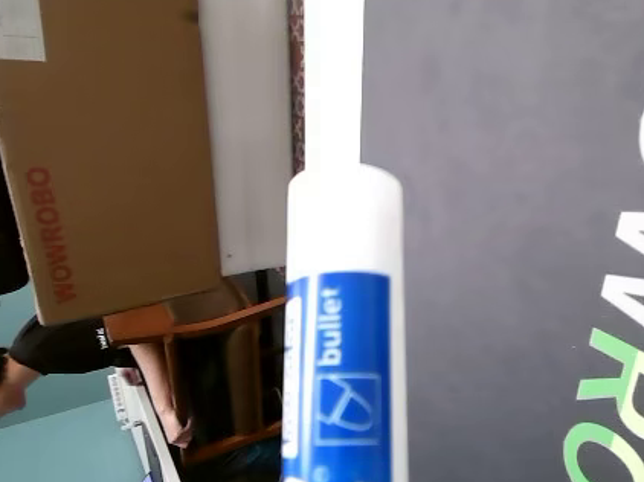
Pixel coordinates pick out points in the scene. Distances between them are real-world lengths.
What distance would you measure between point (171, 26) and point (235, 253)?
0.267 m

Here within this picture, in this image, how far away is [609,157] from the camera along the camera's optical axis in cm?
17.7

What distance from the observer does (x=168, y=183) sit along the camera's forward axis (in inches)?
24.56

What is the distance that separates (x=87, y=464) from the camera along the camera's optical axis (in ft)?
6.983

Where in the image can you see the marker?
(339,392)

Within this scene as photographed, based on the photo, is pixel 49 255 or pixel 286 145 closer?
pixel 49 255

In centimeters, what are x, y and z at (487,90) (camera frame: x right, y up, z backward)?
(6.9, 6.3, -22.1)

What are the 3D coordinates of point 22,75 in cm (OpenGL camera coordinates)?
(-27.6, 15.2, -52.8)

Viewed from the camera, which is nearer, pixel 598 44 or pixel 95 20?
pixel 598 44

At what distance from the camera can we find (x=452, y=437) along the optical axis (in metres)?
0.279

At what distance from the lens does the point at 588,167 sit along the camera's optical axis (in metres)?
0.185

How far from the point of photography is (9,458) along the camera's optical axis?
2.204 m

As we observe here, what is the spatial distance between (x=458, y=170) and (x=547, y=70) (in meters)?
0.061

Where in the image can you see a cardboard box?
[93,118]

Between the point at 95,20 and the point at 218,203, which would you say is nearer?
the point at 95,20

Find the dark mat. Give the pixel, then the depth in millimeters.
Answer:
(522, 134), 209 millimeters

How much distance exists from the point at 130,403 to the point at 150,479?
0.859 ft

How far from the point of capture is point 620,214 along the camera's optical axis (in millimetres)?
176

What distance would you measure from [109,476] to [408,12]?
224.5 centimetres

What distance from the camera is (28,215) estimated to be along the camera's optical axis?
0.571 meters
